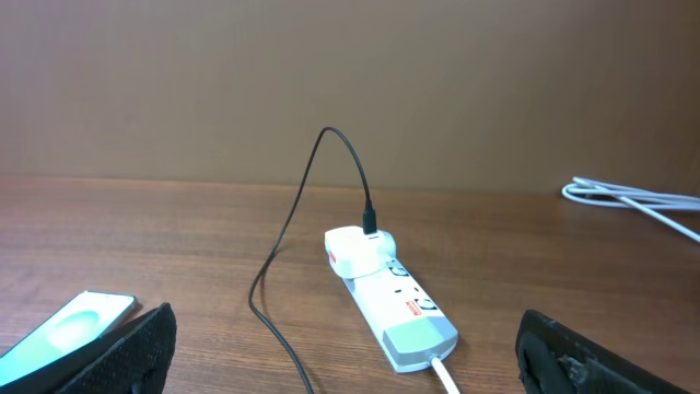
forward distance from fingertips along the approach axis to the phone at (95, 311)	0.197 meters.
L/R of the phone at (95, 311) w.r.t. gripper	Left.
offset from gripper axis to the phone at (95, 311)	0.251 meters left, then 0.178 meters down.
